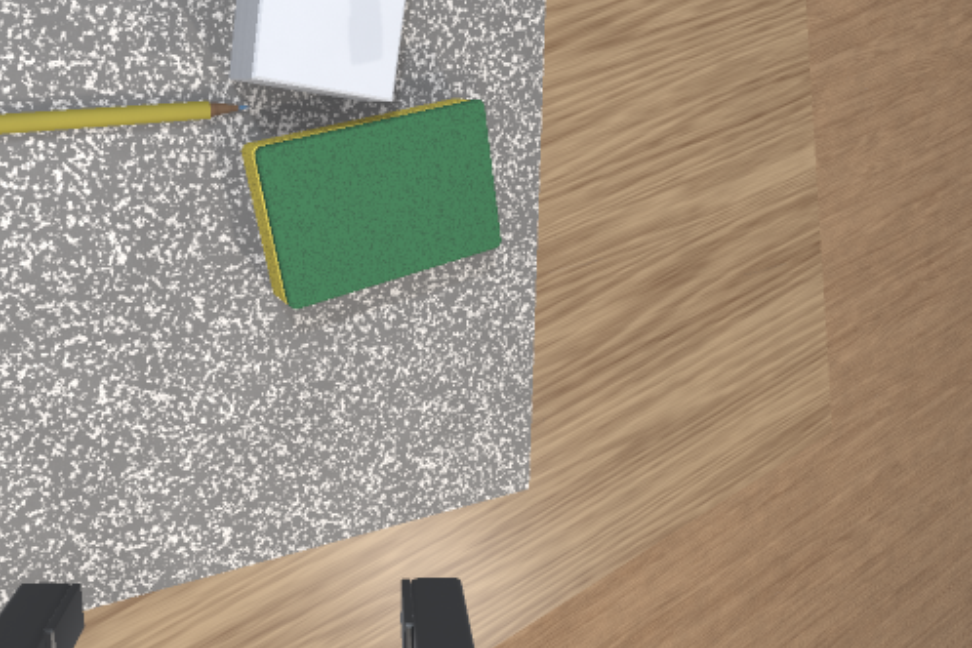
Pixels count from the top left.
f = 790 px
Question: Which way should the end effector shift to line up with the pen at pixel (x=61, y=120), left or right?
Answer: left

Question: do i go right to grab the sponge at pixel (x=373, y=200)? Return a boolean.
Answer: True

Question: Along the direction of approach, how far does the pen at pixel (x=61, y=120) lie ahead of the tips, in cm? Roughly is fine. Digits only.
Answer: 18

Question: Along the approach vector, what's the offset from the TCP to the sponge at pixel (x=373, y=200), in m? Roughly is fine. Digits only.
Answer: 0.21

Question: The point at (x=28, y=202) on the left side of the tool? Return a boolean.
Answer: True

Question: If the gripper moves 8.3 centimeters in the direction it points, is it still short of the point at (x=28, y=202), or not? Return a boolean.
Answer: True

